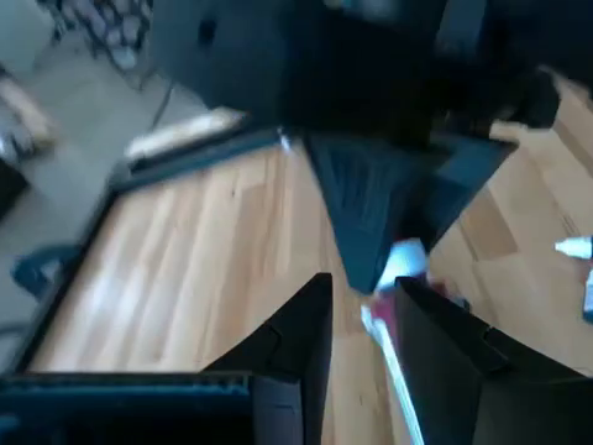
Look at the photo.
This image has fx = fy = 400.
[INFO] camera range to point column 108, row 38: 426.3 cm
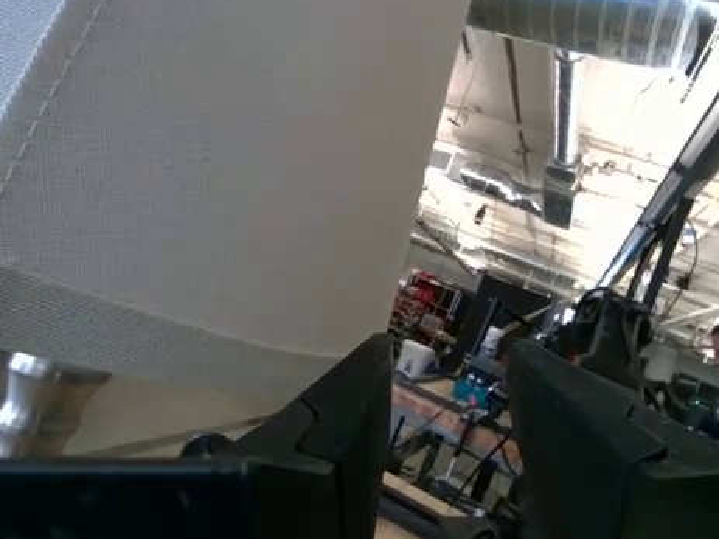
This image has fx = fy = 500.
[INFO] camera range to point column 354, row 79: 16.9 cm
